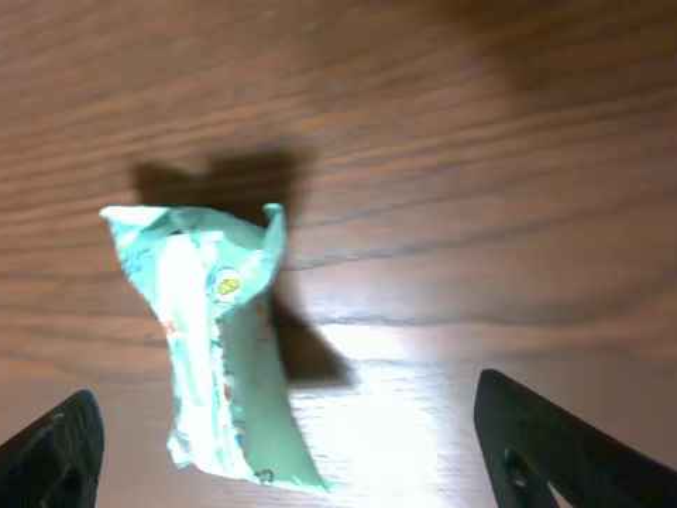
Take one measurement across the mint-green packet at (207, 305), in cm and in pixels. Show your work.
Physical size ≈ 9.6 cm
Edge pixels: (191, 207), (235, 477)
Apparent size = √((235 - 191)² + (477 - 207)²) = 274 px
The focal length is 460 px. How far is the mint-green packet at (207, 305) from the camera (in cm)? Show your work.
Distance = focal length · physical size / apparent size = 460 · 9.6 / 274 = 16.1 cm
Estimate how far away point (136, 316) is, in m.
0.217
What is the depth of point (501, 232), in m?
0.163
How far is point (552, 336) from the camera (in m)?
0.169
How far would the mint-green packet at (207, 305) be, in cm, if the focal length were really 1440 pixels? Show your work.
Distance = focal length · physical size / apparent size = 1440 · 9.6 / 274 = 50.5 cm
